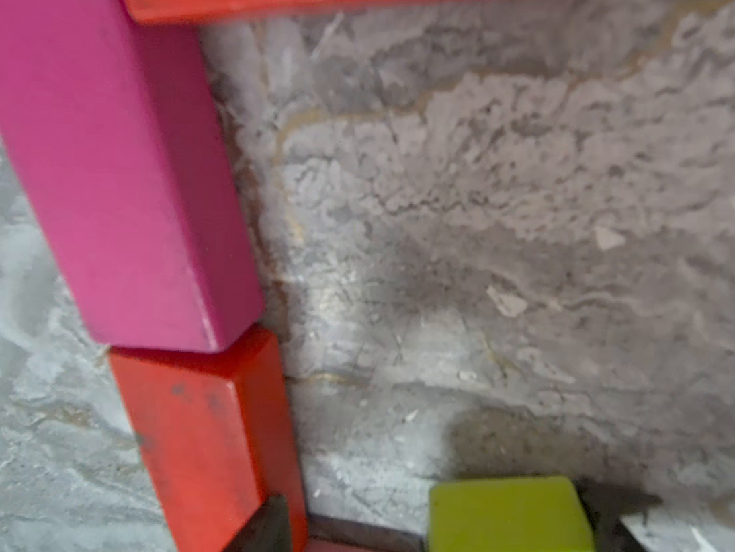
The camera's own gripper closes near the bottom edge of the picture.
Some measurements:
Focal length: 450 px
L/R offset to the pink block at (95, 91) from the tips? 46 millimetres to the left
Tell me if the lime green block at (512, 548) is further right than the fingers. yes
